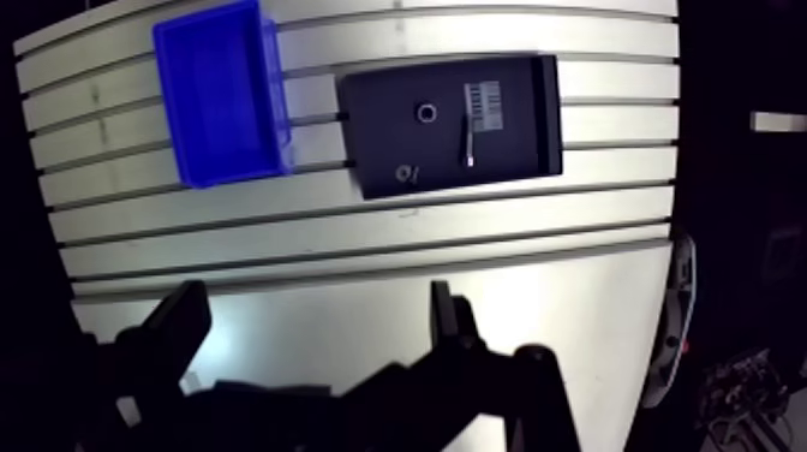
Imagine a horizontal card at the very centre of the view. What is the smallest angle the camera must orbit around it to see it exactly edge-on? Roughly 71°
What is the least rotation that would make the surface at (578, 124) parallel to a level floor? Roughly 0°
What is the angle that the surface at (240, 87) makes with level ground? Roughly 3°
